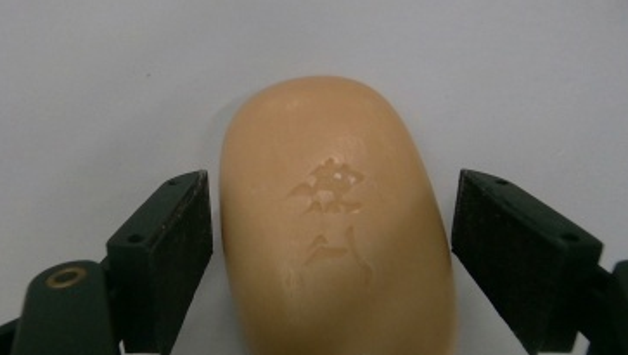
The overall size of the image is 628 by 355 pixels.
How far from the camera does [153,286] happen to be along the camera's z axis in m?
0.064

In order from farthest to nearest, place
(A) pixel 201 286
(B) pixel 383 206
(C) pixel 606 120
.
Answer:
(C) pixel 606 120 > (A) pixel 201 286 > (B) pixel 383 206

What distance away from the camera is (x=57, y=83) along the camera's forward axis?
127 mm

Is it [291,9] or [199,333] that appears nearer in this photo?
[199,333]

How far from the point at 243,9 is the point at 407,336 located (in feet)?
0.402

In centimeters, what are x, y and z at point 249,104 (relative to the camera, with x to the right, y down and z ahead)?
(-1.7, -1.9, 9.7)

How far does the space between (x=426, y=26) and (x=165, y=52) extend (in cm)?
9.7

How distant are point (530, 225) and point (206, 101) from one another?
0.102m

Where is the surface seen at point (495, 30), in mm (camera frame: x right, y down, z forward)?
(67, -55, 142)

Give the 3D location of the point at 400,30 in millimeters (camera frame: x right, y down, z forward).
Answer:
(32, -55, 140)

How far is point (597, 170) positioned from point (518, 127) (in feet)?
0.094

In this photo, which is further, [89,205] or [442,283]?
[89,205]

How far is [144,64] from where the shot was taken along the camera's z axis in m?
0.131

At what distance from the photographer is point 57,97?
4.93 inches

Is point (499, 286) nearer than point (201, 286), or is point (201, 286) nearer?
point (499, 286)

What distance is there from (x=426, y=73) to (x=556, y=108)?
0.151 ft

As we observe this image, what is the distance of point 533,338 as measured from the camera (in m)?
0.073

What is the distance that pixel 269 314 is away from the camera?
3.03 inches

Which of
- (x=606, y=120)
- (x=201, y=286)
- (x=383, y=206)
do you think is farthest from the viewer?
(x=606, y=120)

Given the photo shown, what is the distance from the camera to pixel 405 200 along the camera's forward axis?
8.5 cm

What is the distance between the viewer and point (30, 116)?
12.3cm

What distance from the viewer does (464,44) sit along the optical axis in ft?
0.459

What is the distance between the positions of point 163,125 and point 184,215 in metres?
0.058
